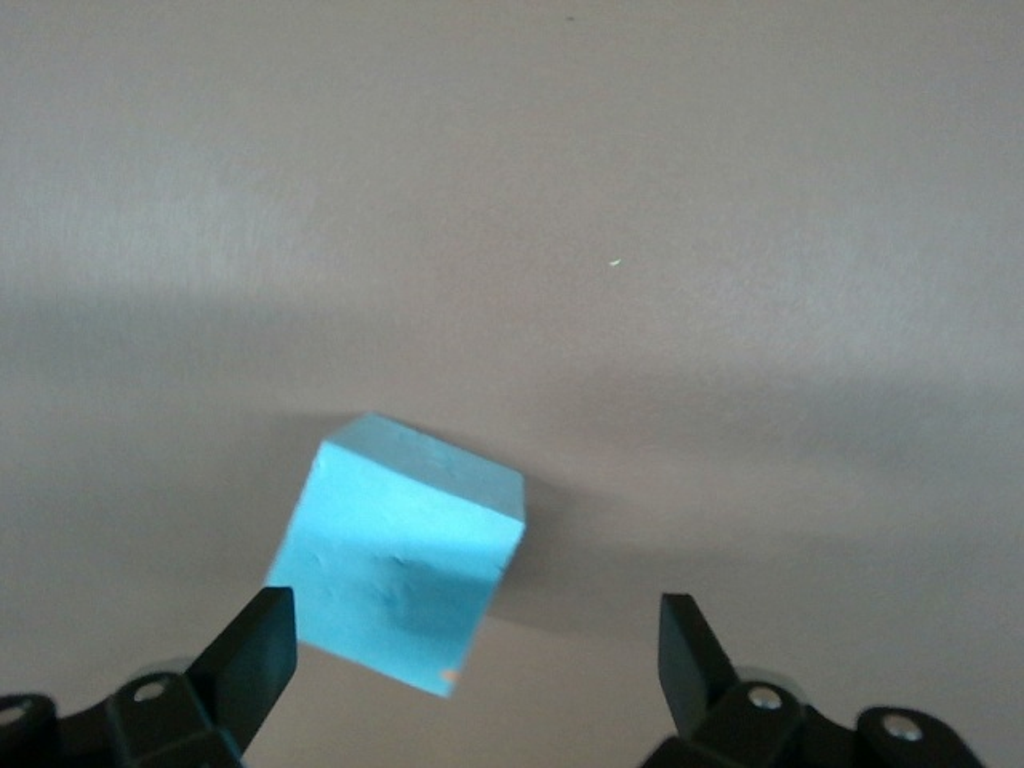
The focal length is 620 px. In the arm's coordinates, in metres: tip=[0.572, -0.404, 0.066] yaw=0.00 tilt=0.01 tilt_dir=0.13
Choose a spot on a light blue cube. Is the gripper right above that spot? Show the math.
Light blue cube: pixel (399, 552)
Spot straight below the gripper: (480, 603)
Error right in the picture ~ -0.023 m
Error up in the picture ~ 0.015 m
Picture right, in the arm's axes = (cos(yaw), sin(yaw)) = (cos(0.00), sin(0.00)) = (1.000, 0.000)
Picture up, in the arm's axes = (-sin(yaw), cos(yaw)) = (0.000, 1.000)
Move = error right * picture right + error up * picture up = -0.023 * (1.000, 0.000) + 0.015 * (0.000, 1.000) = (-0.023, 0.015) m
Target = tip + move = (0.572, -0.404) + (-0.023, 0.015) = (0.549, -0.389) m
Distance to move = sqrt((-0.023)**2 + 0.015**2) = 0.027 m
Lined up (within 0.02 m)? 0.027 >= 0.02, so no
